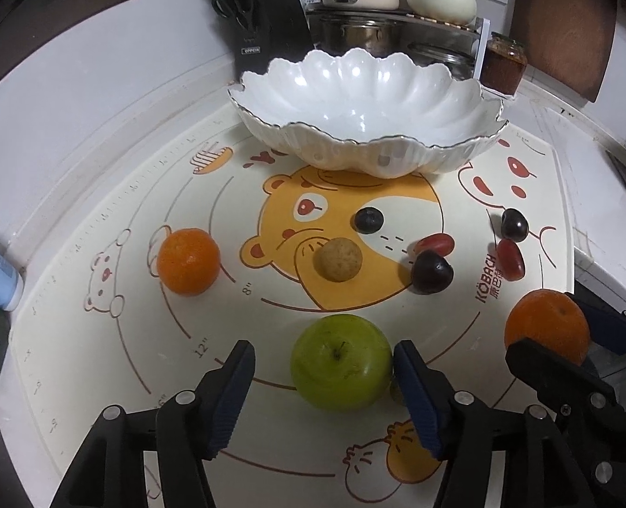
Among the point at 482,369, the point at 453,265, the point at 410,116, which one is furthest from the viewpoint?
the point at 410,116

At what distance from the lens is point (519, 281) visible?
16.4 cm

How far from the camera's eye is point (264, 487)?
10.5 centimetres

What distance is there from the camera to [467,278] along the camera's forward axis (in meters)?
0.170

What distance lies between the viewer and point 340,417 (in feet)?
0.417

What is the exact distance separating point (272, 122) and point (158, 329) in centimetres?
23.3

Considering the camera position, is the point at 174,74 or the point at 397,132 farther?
the point at 174,74

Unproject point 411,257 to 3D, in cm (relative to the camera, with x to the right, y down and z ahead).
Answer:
(7.0, 0.2, 18.4)

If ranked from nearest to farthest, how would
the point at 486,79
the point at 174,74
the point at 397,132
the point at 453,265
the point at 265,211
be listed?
the point at 453,265
the point at 265,211
the point at 397,132
the point at 174,74
the point at 486,79

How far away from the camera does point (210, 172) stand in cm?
26.1

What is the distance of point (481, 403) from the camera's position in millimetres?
64

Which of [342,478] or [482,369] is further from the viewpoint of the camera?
[482,369]

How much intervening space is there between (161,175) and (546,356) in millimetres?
359

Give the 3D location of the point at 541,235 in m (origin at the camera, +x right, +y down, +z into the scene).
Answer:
(0.213, -0.022, 0.188)

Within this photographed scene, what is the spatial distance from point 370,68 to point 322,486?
1.490 feet

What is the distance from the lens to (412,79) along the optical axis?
307 mm

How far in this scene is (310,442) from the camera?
12.0cm

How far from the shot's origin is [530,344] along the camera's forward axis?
0.076 metres

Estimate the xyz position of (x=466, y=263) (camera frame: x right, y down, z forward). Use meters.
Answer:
(0.113, 0.005, 0.177)

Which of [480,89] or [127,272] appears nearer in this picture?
[127,272]

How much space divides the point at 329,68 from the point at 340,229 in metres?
0.267

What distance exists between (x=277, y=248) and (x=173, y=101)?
1.256 ft

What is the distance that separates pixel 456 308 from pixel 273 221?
0.491 feet
